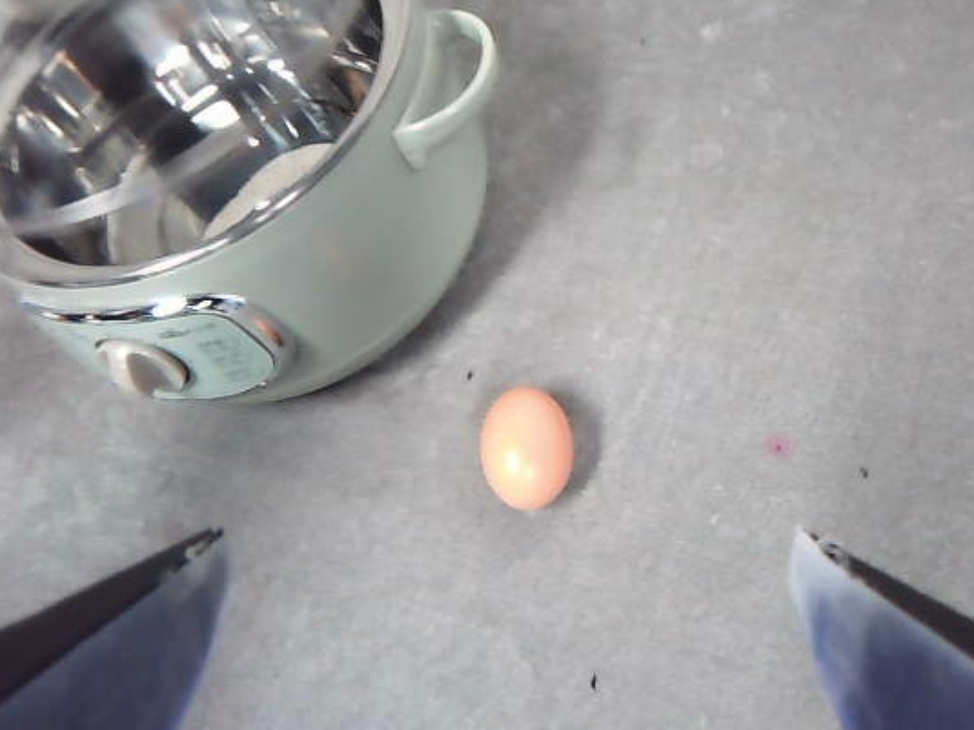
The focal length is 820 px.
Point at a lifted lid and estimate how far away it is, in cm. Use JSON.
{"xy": [172, 86], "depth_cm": 45.4}
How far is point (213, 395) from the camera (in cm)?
39.6
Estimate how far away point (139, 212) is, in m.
0.461
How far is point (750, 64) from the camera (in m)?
0.474
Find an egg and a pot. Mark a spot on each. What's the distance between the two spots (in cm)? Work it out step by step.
Egg: pixel (528, 446), depth ≈ 36.7 cm
Pot: pixel (299, 268), depth ≈ 35.1 cm
Difference across the image ≈ 12.5 cm
Depth difference = 36.7 - 35.1 = 1.6 cm
Total distance = sqrt(difference across the image^2 + depth difference^2) = sqrt(12.5^2 + 1.6^2) = 12.6 cm
